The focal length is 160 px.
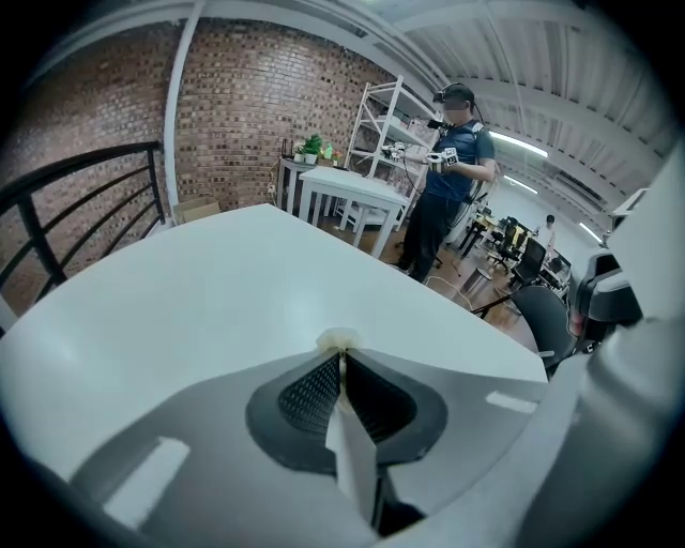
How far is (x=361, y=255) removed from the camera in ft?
0.805

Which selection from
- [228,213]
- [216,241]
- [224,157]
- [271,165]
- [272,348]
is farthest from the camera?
[271,165]

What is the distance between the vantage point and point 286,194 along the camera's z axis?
197.0cm

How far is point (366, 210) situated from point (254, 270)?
5.341 feet

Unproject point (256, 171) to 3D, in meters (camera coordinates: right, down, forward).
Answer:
(-0.989, -1.190, 1.612)

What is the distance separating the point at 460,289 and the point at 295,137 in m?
2.760

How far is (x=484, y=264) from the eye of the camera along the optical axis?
282.8 centimetres

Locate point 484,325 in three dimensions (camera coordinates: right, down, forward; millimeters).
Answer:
(208, 78, 181)

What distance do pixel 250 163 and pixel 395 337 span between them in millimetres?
2187

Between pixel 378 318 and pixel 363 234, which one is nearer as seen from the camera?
pixel 378 318

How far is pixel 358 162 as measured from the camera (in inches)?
86.14

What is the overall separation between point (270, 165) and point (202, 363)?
219.1cm

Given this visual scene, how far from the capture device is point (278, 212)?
29.9 cm

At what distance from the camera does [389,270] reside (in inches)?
9.13

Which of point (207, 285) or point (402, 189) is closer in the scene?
point (207, 285)

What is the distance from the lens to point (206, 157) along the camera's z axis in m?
1.213

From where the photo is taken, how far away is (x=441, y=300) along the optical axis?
0.205m
